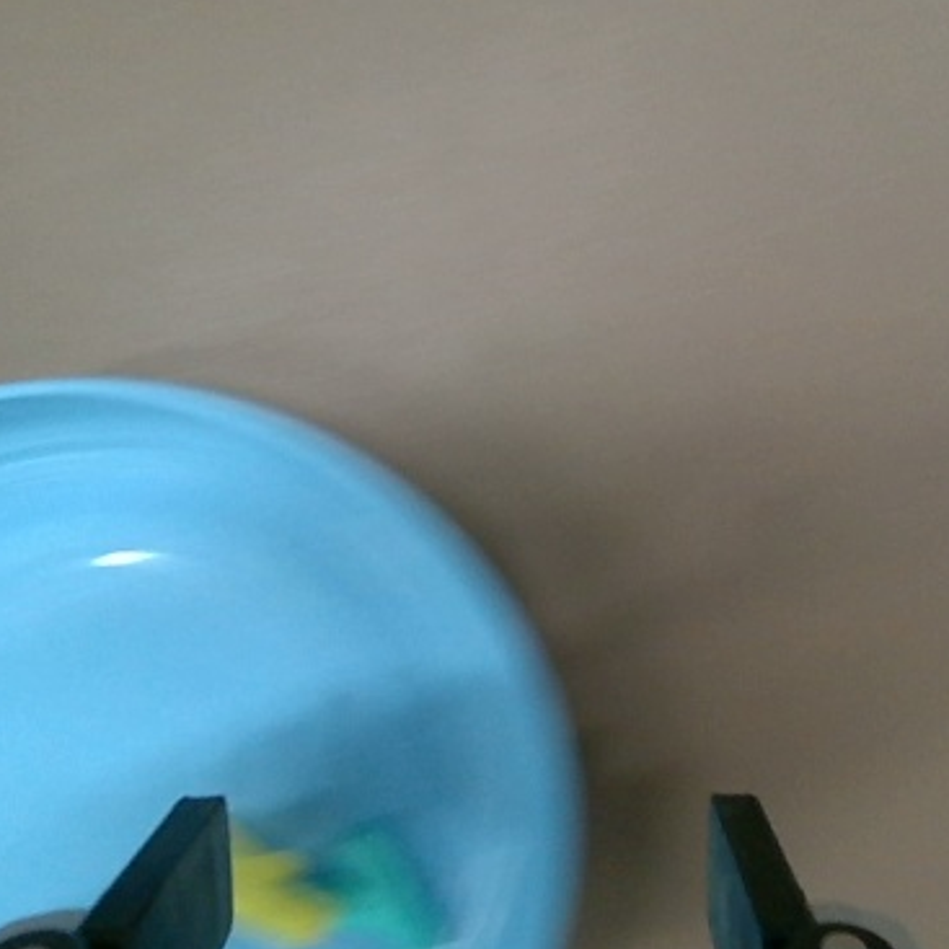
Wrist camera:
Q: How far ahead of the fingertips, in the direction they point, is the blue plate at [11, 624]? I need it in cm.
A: 5.5 centimeters more.
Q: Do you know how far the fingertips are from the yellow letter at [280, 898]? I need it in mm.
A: 77 millimeters in a straight line.
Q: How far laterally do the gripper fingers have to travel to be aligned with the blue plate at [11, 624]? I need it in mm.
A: I'd say 104 millimeters to the left.
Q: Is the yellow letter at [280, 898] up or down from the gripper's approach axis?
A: You'd move down.
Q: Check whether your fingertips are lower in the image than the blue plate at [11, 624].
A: Yes.
